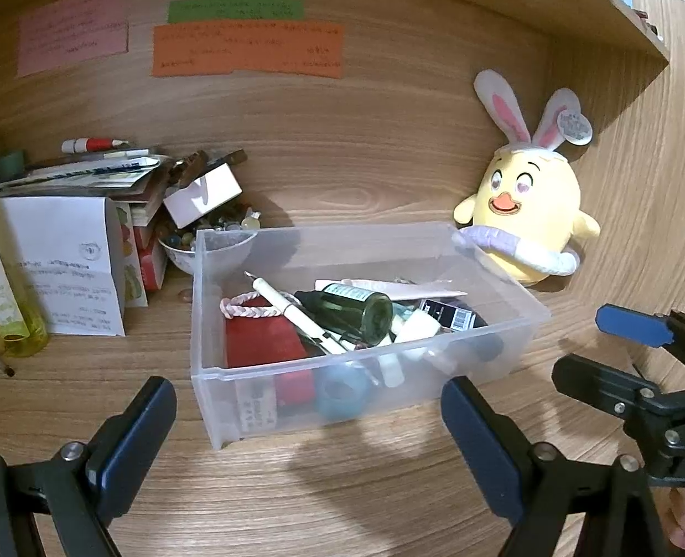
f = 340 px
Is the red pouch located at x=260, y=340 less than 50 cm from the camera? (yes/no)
Yes.
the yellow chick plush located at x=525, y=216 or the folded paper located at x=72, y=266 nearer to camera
folded paper
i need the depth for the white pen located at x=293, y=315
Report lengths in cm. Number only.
26.3
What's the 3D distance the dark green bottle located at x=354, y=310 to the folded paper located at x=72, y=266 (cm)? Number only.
23.1
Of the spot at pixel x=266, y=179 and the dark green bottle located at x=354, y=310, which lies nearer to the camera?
dark green bottle located at x=354, y=310
